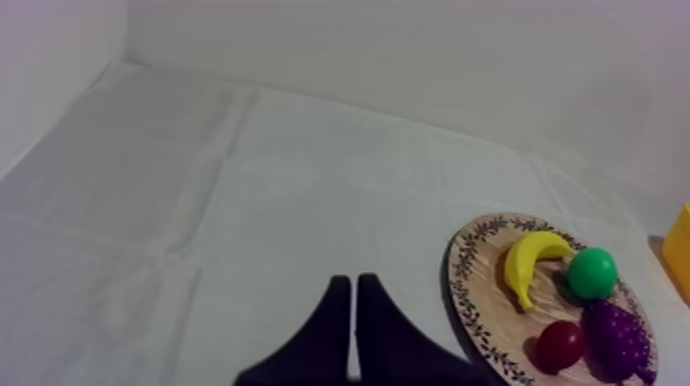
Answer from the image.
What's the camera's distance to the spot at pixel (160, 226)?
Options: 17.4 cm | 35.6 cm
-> 35.6 cm
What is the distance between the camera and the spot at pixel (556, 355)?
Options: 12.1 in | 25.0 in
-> 12.1 in
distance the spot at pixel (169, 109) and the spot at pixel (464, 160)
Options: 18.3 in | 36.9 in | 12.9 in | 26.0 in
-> 18.3 in
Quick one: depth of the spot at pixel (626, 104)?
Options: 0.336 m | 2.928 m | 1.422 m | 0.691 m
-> 0.691 m
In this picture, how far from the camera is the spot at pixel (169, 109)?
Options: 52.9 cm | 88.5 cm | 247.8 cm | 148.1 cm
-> 52.9 cm
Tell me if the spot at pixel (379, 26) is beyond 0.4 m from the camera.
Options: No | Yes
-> Yes
